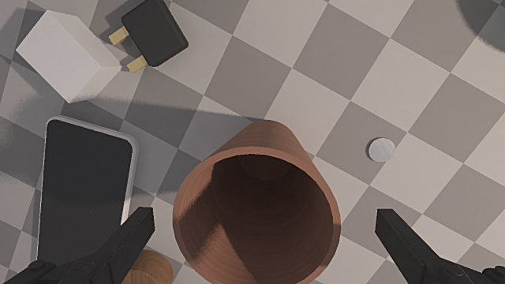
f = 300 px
Considering the plug and the cup, the one nearest the gripper tips turns out to be the cup.
Pointing the TCP at the coin means moving it in the image up.
I need to move sideways to line up with the cylinder, and the move is 90mm left.
In the eye-in-hand camera, the up/down gap between the gripper's aim and the block is 75mm up.
For a straight-on approach to the spot at [310, 140], shift the end effector 35mm right and 16mm up.
In the plane normal to the approach direction, the tool must move to align with the spot at [149, 37] by 77mm left and 88mm up.
For the phone versus the spot at [245, 203], the item nearer the tool tip is the spot at [245, 203].
